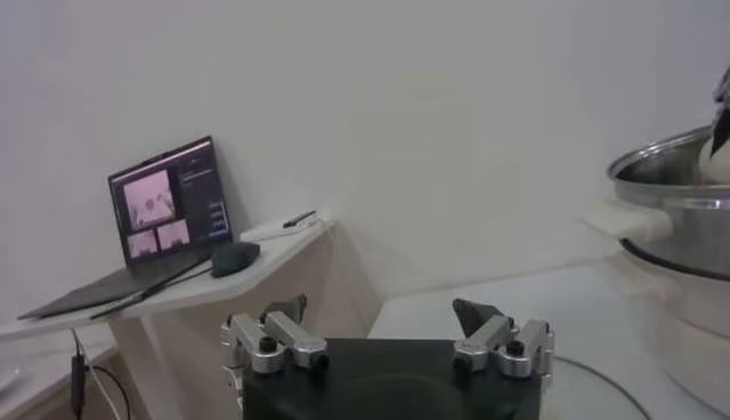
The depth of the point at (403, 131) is 74.1 cm.
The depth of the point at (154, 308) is 56.9 cm.
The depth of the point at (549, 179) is 67.7 cm.
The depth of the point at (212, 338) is 102.4 cm.
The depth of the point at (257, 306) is 94.9 cm.
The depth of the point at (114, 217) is 104.1 cm.
